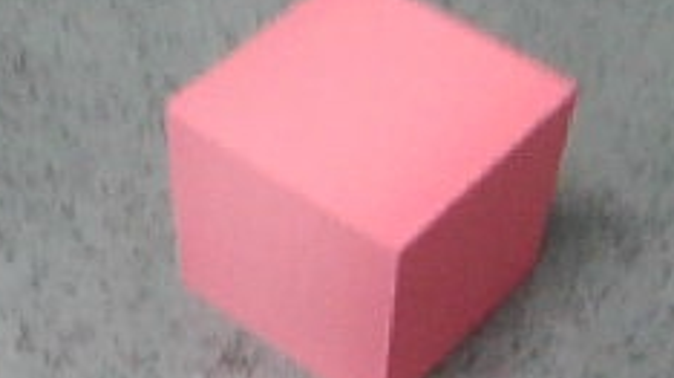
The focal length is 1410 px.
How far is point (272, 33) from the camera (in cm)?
29.7
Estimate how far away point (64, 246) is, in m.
0.341
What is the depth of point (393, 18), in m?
0.299
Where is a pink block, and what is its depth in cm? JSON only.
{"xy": [367, 157], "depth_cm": 27.5}
